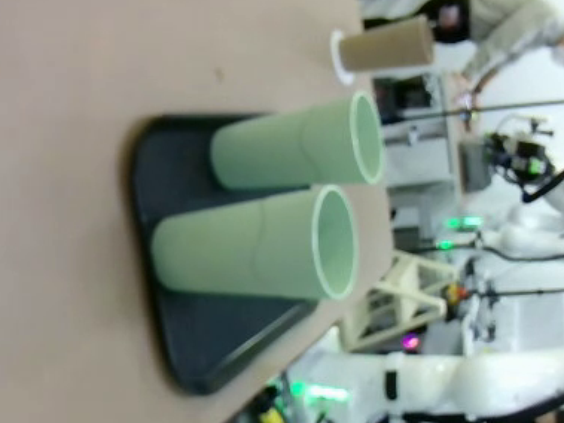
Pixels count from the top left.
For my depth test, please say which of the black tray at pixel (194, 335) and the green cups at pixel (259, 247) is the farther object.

The black tray is farther.

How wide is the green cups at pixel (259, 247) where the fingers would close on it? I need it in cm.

It measures about 7.5 centimetres.

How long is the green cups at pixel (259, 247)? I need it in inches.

I make the green cups at pixel (259, 247) about 7.0 inches.

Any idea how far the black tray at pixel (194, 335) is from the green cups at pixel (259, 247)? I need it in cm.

I get 14.8 centimetres.

